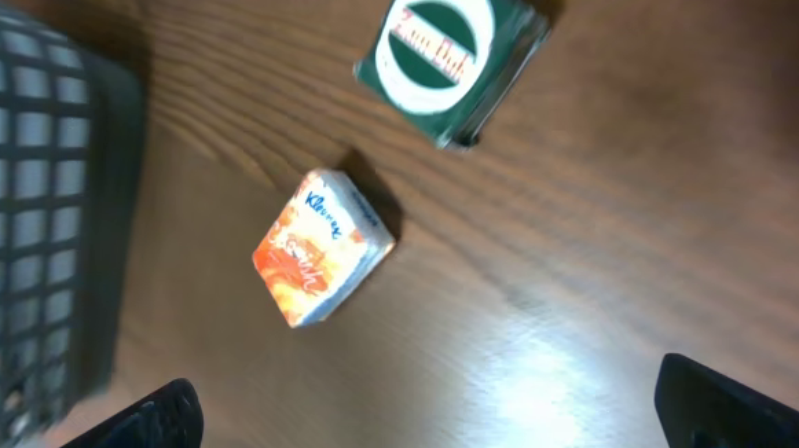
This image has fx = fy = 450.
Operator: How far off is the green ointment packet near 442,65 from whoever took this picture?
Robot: 185 millimetres, roughly.
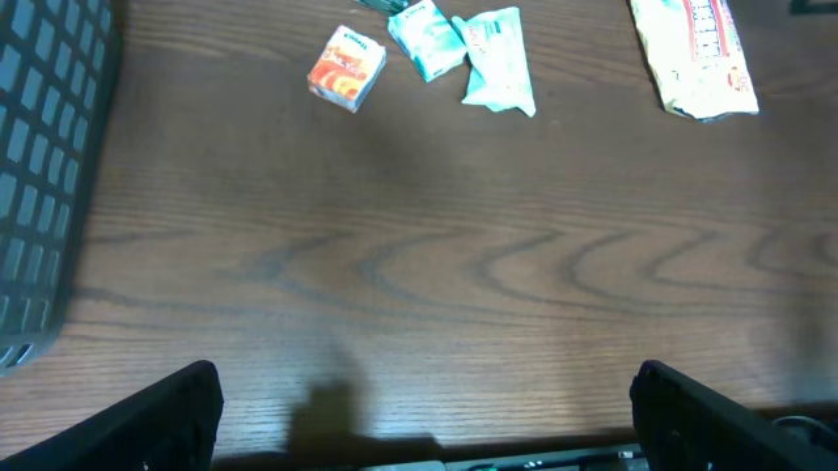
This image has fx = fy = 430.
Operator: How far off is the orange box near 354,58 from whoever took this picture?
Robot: 421 millimetres, roughly.
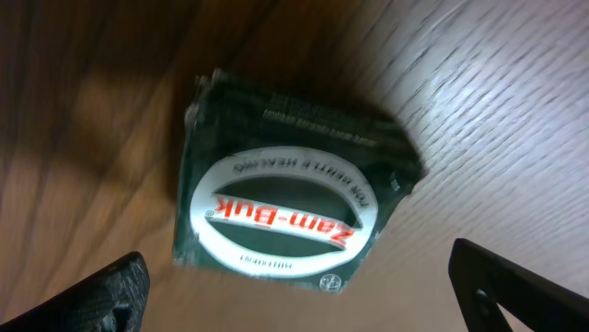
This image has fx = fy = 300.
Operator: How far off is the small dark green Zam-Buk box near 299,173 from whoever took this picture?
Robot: 80 millimetres, roughly.
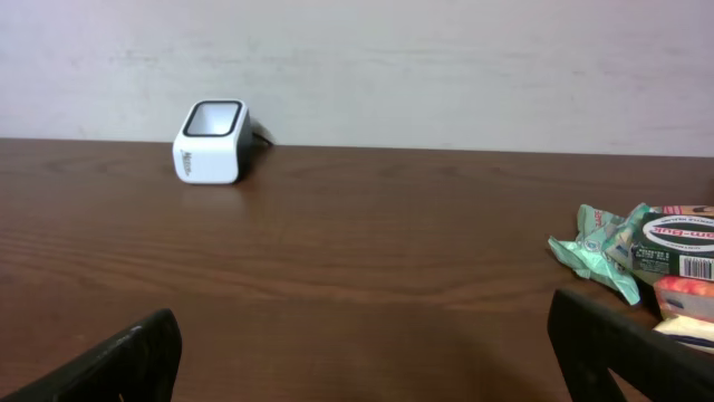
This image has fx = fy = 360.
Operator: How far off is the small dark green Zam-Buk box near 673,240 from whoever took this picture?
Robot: 290 millimetres, roughly.
